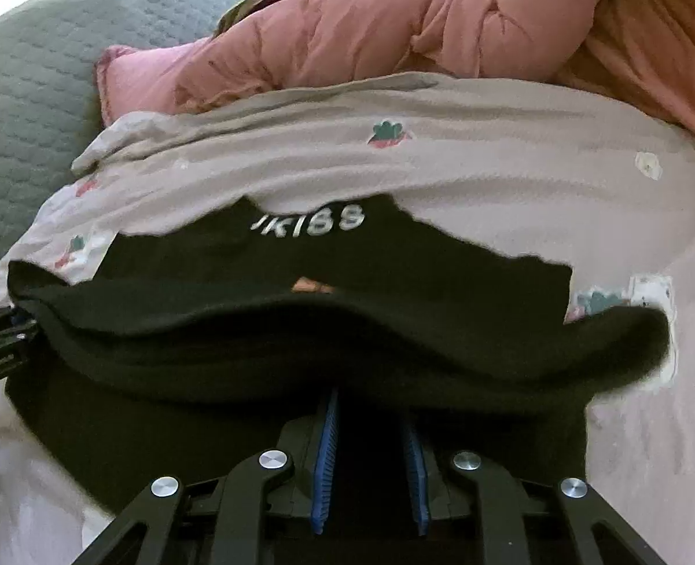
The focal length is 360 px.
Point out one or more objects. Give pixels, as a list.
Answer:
- grey quilted cover (8, 86)

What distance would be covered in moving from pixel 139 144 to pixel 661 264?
775 millimetres

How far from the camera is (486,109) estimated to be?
363 millimetres

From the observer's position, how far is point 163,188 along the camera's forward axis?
0.413 m

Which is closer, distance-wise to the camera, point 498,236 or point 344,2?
point 498,236

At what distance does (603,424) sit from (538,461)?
56 millimetres

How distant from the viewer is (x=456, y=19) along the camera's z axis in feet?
1.105

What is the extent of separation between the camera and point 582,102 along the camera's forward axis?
31.5 cm

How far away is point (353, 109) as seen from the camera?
1.405 ft

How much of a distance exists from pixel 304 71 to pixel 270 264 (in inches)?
14.03

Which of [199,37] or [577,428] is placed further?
[199,37]

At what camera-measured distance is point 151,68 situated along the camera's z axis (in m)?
0.633

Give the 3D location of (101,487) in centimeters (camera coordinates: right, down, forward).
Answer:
(-12.9, 10.1, 12.7)

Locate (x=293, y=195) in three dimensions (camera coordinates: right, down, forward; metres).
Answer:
(-0.051, -0.080, 0.320)

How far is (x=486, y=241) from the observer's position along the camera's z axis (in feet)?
0.766

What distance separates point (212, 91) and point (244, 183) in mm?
272

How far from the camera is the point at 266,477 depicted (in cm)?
6.7

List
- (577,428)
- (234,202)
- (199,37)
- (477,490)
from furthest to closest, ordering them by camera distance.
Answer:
(199,37) → (234,202) → (577,428) → (477,490)
